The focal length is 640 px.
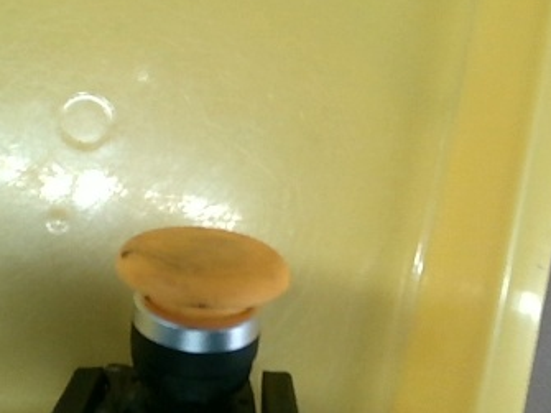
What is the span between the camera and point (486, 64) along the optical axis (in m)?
0.201

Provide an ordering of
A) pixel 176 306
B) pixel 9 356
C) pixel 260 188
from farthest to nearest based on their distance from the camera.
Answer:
pixel 260 188, pixel 9 356, pixel 176 306

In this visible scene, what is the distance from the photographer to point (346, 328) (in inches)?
7.72

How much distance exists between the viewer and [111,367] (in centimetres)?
15.6

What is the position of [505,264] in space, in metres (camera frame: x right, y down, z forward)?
(0.062, 0.016, 0.179)

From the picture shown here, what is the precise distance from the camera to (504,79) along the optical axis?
193 millimetres

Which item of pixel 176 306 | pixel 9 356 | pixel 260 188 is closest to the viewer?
pixel 176 306

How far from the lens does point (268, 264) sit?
14.8cm

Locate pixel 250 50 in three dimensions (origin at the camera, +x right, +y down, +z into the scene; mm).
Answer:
(-8, -48, 193)

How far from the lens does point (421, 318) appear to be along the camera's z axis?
19.7 centimetres

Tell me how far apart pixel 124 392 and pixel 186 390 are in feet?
0.055

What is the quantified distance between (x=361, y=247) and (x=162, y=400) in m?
0.084

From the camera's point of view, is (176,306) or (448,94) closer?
(176,306)

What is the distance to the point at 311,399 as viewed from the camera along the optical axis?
192 mm

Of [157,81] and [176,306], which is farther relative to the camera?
[157,81]

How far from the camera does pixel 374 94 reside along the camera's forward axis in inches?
7.95

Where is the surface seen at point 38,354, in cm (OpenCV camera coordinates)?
(-6.6, 4.1, 17.3)

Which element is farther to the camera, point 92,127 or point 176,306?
point 92,127

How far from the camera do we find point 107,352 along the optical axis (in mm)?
178

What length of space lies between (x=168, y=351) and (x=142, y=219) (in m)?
0.056

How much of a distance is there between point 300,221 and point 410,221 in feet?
0.117

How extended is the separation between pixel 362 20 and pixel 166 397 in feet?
0.424

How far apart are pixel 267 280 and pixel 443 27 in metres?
0.114
